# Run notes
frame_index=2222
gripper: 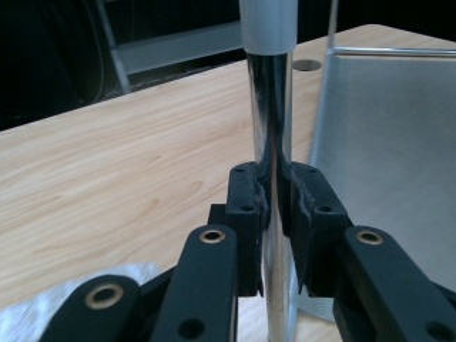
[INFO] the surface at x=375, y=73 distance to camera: 17.1 inches.
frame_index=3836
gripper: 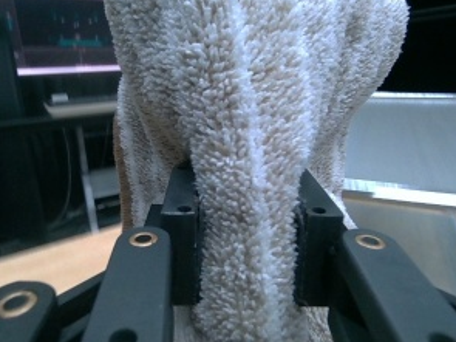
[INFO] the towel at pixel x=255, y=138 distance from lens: 3.2 inches.
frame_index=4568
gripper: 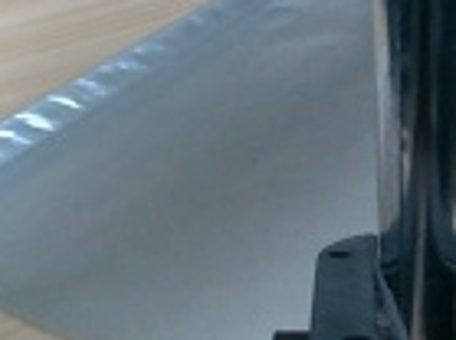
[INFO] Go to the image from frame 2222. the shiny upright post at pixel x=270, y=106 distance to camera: 3.3 inches.
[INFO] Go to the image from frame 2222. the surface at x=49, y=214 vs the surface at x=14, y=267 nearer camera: The surface at x=14, y=267.
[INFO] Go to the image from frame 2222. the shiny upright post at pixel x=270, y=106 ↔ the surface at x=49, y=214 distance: 10.1 inches.
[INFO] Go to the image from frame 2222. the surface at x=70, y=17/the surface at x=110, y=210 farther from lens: The surface at x=70, y=17.
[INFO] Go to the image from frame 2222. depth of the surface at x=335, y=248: 3.0 inches.
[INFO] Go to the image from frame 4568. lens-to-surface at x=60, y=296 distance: 10.0 inches.
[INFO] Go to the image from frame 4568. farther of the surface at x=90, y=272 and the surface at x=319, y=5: The surface at x=319, y=5.
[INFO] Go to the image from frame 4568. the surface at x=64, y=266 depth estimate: 10.6 inches.
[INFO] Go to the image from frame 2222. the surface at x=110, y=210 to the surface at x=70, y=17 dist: 61.5 inches.
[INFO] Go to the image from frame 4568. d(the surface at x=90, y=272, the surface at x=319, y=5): 10.2 inches.
